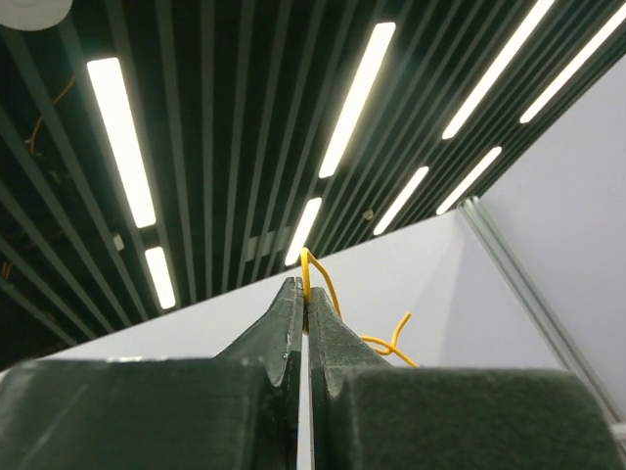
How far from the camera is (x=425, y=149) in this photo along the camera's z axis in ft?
10.276

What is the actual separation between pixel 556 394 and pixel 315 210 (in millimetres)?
3173

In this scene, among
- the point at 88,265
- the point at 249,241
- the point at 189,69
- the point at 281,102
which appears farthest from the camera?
the point at 249,241

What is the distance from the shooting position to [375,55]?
2.116m

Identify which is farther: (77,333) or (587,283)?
(77,333)

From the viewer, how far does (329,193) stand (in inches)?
121.06

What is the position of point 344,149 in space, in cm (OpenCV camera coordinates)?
(20.1, -54.3, 269.4)

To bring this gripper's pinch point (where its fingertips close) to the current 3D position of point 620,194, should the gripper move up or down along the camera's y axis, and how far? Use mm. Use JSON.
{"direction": "up", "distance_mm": 79}

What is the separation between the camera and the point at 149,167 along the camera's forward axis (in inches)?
82.16

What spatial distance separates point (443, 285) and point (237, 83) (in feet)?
4.784

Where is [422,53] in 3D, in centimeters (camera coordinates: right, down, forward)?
(58.7, -97.8, 228.1)

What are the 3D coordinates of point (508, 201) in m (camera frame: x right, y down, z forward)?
(0.369, -0.064, 0.801)

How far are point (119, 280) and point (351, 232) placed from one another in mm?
1929

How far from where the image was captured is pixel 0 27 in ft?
4.164

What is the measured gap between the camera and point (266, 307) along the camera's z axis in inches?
27.20

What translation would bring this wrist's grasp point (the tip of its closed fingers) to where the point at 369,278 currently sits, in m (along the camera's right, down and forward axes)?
(0.102, 0.058, 0.607)

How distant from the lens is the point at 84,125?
175.1 cm

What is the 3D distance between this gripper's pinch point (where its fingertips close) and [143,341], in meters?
0.558

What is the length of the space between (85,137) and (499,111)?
2741mm

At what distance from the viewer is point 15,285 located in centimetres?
241.0

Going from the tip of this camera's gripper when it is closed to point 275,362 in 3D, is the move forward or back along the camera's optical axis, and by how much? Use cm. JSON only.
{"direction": "back", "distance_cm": 7.1}

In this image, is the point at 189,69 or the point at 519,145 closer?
the point at 189,69

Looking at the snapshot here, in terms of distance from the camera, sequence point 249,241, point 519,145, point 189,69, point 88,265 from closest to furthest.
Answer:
1. point 189,69
2. point 88,265
3. point 249,241
4. point 519,145

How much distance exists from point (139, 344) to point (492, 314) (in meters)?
0.606

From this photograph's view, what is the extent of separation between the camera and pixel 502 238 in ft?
2.709

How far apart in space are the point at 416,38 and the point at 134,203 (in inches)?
66.61

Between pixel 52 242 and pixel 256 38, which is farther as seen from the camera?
pixel 52 242
